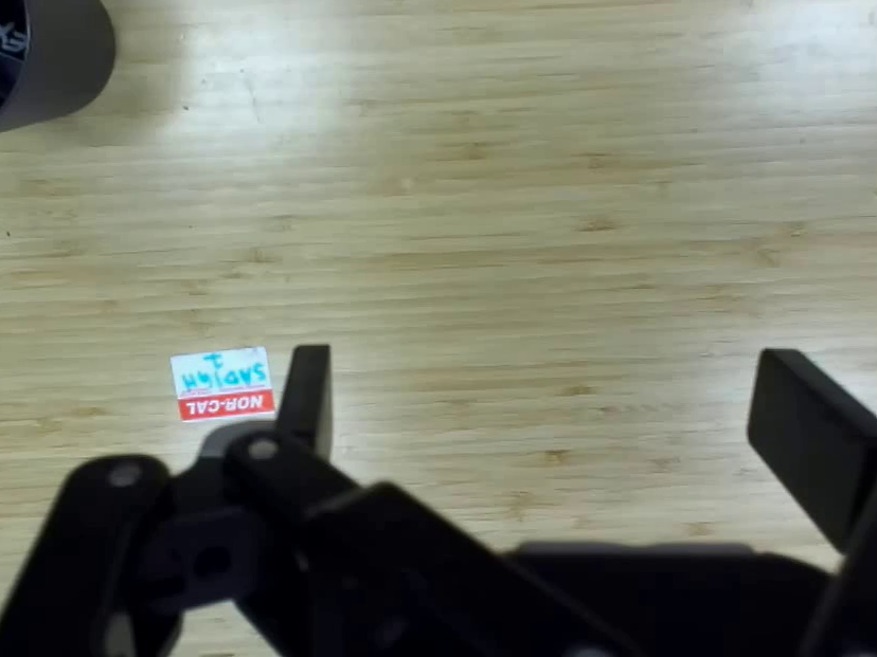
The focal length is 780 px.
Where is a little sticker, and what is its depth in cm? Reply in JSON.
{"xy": [225, 388], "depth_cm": 41.4}
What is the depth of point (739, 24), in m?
0.376
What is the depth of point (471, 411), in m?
0.420
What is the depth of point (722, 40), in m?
0.378
